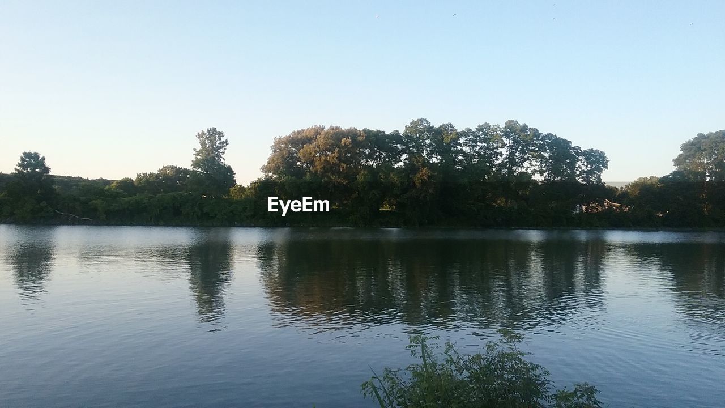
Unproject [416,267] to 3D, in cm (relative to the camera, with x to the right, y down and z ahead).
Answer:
(366, 431, 3697)

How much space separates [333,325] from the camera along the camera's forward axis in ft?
65.2

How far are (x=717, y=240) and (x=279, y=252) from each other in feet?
195

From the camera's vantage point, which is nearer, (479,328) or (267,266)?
(479,328)

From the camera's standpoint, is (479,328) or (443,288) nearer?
(479,328)

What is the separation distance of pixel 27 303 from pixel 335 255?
24556 millimetres

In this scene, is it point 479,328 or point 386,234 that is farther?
point 386,234

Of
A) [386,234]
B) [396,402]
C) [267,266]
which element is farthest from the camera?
[386,234]

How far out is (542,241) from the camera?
66125mm

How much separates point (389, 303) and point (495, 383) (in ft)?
45.5

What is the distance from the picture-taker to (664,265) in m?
42.0

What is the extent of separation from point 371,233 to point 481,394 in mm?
65900

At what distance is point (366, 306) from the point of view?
23.4m

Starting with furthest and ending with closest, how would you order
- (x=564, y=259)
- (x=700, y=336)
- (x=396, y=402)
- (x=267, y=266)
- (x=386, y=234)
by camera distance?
(x=386, y=234) → (x=564, y=259) → (x=267, y=266) → (x=700, y=336) → (x=396, y=402)

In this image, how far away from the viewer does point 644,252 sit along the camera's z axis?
5325 cm

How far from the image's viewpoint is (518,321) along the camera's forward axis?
68.9 feet

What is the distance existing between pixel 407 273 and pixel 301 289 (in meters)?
8.86

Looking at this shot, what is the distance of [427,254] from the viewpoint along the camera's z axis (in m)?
46.6

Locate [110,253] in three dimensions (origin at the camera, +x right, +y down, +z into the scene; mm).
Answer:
(-20621, 4059, 44781)

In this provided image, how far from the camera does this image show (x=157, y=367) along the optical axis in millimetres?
14812

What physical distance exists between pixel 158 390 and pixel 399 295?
14636 mm

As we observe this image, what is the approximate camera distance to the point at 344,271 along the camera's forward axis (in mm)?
34594

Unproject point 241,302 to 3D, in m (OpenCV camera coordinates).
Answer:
(-5.33, 4.31, 23.97)
